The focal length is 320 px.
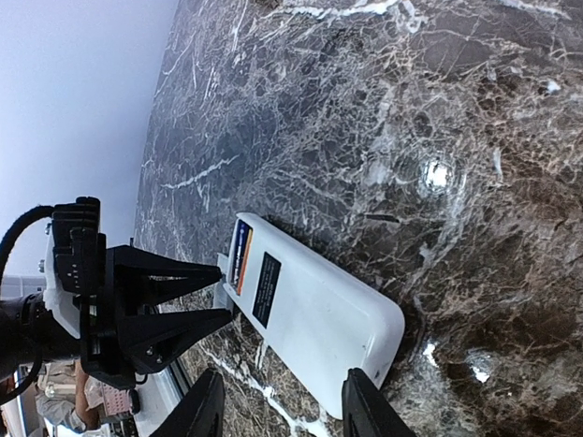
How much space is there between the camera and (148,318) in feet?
0.602

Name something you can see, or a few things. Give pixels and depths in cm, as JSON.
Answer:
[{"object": "remote", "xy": [320, 313], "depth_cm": 12.4}]

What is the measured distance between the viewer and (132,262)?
202 mm

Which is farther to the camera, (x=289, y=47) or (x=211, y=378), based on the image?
(x=289, y=47)

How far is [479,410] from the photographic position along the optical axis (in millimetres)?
81

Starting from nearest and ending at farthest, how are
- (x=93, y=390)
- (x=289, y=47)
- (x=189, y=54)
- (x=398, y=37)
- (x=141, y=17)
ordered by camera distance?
(x=398, y=37) → (x=289, y=47) → (x=189, y=54) → (x=141, y=17) → (x=93, y=390)

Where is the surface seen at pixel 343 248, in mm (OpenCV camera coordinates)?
(24, 13, 143)

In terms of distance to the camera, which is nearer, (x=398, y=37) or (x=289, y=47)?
(x=398, y=37)

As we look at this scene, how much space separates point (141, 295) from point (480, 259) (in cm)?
22.4

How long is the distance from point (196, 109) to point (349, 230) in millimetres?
286

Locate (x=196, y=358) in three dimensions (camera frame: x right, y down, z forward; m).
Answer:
(-0.096, 0.143, 0.295)

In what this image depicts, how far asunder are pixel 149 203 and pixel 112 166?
224 mm

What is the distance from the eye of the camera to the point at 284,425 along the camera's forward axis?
0.167 metres

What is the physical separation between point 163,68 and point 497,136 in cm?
69.9

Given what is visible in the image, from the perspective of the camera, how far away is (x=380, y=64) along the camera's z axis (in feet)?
0.426

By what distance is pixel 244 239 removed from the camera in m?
0.190

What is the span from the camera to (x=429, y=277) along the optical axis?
106mm

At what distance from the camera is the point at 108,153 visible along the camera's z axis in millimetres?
662
